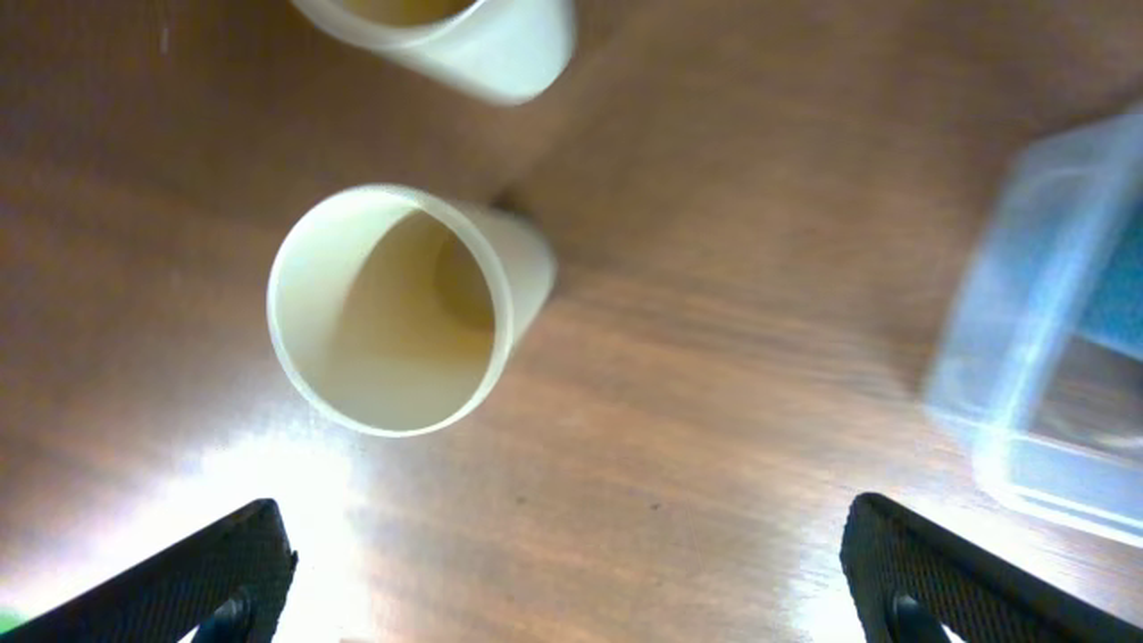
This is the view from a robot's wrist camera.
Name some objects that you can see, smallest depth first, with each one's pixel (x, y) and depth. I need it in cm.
- clear plastic container: [1108, 175], 22.9 cm
- white cup: [315, 377], 23.0 cm

